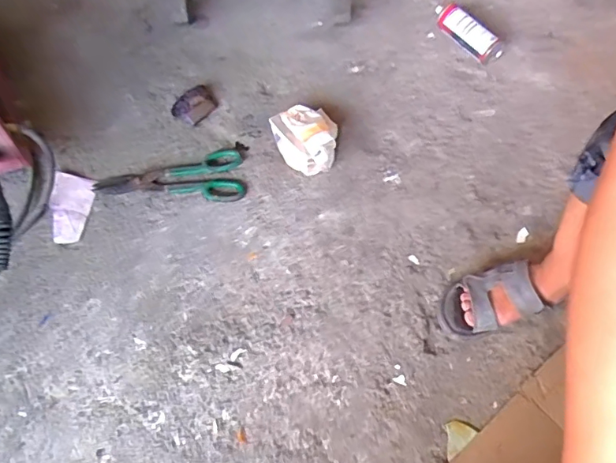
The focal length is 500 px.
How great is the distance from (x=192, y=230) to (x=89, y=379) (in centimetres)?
31.5

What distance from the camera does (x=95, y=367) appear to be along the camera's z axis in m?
0.843

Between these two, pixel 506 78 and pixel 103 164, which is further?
pixel 506 78

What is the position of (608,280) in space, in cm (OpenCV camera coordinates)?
(14.5, 2.3, 24.4)

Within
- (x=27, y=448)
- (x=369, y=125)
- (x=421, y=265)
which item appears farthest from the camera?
(x=369, y=125)

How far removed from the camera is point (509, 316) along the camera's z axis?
2.781 feet

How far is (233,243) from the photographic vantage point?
0.959 m

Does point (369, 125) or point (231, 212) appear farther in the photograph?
point (369, 125)

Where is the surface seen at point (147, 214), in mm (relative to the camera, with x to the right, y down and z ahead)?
(-314, -33, 983)

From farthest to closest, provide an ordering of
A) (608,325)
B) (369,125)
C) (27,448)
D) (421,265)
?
(369,125), (421,265), (27,448), (608,325)

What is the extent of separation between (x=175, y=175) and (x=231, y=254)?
0.208m

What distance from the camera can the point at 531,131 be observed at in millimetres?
1138

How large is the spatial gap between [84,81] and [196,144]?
0.968ft

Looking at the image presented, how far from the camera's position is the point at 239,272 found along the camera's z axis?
0.932m

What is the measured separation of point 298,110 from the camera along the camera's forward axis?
1.031m

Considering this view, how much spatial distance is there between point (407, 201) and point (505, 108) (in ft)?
1.194

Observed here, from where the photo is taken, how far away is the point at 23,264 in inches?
36.61

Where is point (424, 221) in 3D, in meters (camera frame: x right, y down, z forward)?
(0.228, -0.019, 0.986)

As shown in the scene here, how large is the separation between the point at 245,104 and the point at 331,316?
1.671ft

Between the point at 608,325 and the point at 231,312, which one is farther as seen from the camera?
the point at 231,312

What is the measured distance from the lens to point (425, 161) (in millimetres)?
1056

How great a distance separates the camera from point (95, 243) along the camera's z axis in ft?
3.119

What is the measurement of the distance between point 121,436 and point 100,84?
73.3cm
